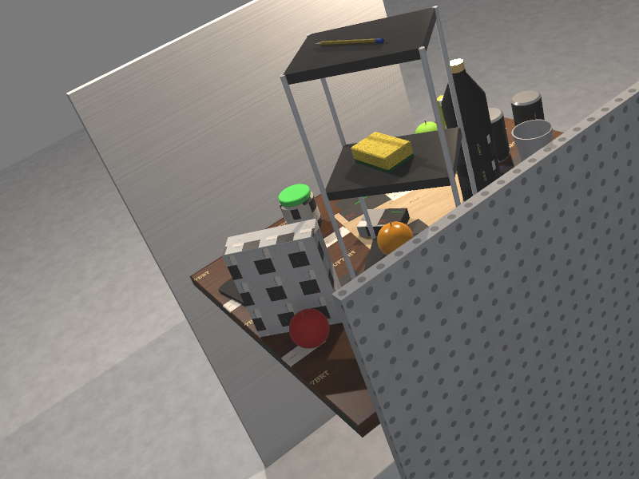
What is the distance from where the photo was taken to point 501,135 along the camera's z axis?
162.0cm

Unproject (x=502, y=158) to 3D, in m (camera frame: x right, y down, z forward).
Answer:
(0.417, -0.185, 1.649)

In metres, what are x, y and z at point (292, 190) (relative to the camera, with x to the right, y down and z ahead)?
(-0.061, -0.111, 1.640)

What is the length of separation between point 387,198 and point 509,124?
0.38 meters

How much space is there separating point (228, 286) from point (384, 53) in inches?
26.38

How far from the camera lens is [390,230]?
4.649 ft

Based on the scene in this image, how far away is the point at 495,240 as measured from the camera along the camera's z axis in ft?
3.20

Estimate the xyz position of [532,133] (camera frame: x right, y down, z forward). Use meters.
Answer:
(0.468, -0.233, 1.594)

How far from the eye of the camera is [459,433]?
1.07 m

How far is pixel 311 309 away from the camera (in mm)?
1323

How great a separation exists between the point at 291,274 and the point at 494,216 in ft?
1.50

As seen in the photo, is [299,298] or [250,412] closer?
[299,298]

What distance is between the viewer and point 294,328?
130.1 centimetres

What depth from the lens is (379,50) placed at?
111.8cm

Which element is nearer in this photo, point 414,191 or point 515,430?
point 515,430

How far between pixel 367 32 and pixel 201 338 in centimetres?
111.4

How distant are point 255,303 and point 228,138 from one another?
2.155 feet

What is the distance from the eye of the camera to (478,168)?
4.873 feet

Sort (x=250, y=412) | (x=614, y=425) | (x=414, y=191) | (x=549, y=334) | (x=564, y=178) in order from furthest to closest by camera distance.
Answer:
(x=250, y=412)
(x=414, y=191)
(x=614, y=425)
(x=549, y=334)
(x=564, y=178)

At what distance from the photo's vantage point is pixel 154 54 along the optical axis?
1.70 m

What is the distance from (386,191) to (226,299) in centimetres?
47.9

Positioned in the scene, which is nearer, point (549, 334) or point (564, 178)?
point (564, 178)

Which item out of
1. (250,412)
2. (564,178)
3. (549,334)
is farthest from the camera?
(250,412)
